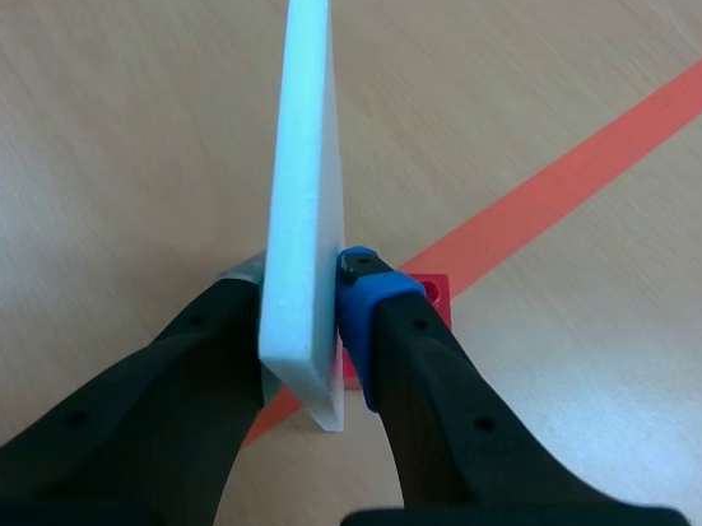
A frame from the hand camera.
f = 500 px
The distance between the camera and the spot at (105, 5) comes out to 21.9 centimeters.
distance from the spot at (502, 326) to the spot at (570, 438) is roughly 4.2 centimeters
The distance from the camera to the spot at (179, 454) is 7.7 centimeters.
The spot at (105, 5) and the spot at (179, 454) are 21.7 centimeters apart.
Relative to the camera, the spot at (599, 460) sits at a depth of 16.1 centimeters.
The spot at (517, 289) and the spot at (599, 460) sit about 6.2 centimeters from each other.
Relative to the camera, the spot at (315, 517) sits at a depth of 15.1 centimeters.
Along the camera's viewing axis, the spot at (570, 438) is 16.2 centimeters out.
